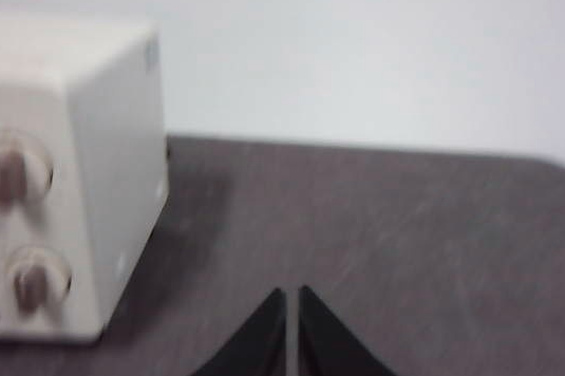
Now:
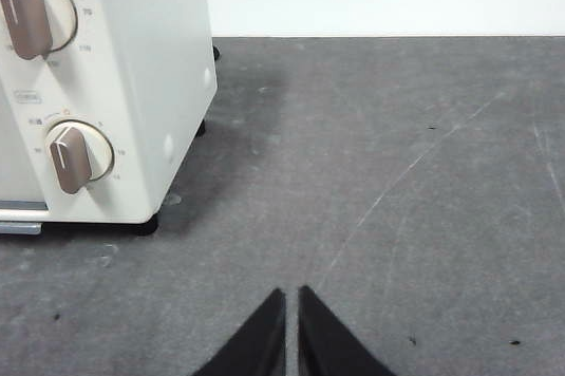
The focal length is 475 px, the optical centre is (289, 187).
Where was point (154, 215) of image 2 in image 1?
[103, 331]
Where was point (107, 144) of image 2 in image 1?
[66, 275]
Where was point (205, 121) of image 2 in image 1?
[154, 229]
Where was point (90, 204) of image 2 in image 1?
[43, 326]
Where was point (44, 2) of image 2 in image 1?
[24, 163]
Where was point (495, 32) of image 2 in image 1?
[419, 143]
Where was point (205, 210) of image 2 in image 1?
[151, 323]
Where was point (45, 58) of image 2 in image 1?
[18, 204]
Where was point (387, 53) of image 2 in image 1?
[325, 160]
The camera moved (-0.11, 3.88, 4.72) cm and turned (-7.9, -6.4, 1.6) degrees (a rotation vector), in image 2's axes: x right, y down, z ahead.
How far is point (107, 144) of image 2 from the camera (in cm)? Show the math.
In image 1: (66, 275)
Lens distortion: small
Without the rotation = (66, 275) rotated by (7.9, 6.4, -1.6) degrees = (132, 211)
Disparity in y = 211 - 144 = 67 px
Pixels from centre = 211 - 187 = 24 px
Depth = (focal length · move down - pixels from centre · move ahead) / disparity = (475 · 3.88 - 24 · 4.72) / 67 = (1843 - 113.28) / 67 = 1729.72 / 67 = 25.8 cm
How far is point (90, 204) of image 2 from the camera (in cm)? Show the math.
In image 1: (43, 326)
Lens distortion: small
Without the rotation = (43, 326) rotated by (7.9, 6.4, -1.6) degrees = (116, 258)
Disparity in y = 258 - 204 = 54 px
Pixels from centre = 258 - 187 = 71 px
Depth = (focal length · move down - pixels from centre · move ahead) / disparity = (475 · 3.88 - 71 · 4.72) / 54 = (1843 - 335.12) / 54 = 1507.88 / 54 = 27.9 cm
